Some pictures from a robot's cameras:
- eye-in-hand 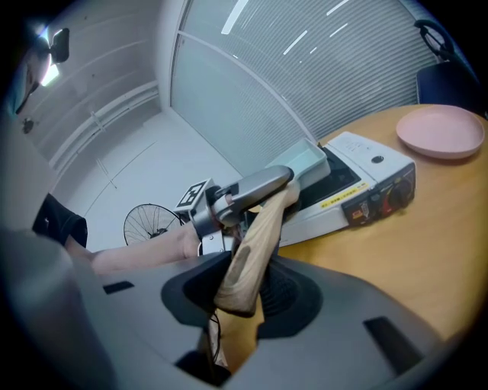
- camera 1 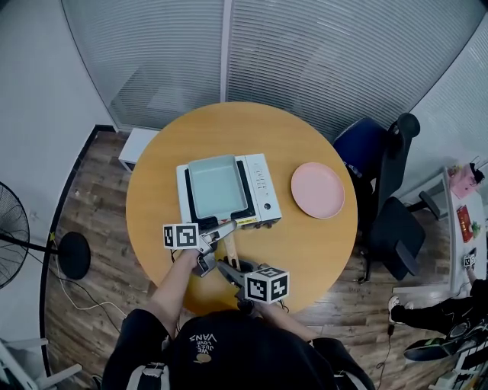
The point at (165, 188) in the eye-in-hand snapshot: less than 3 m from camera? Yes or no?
Yes.

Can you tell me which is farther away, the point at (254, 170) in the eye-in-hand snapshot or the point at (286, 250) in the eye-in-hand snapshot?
The point at (254, 170) in the eye-in-hand snapshot.

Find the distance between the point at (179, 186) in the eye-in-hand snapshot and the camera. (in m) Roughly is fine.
About 1.4 m.

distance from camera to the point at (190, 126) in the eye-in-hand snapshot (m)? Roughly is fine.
About 1.5 m.

